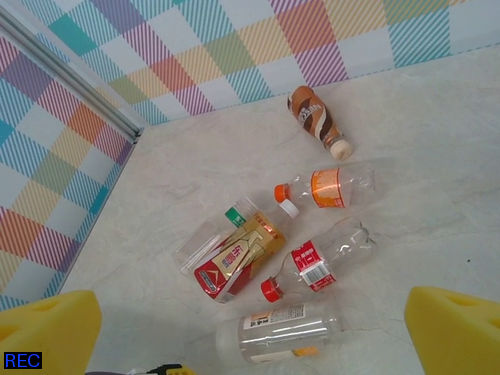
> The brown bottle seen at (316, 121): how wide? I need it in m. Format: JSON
{"estimate_m": 0.046}
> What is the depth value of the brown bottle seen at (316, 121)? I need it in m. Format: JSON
{"estimate_m": 0.521}
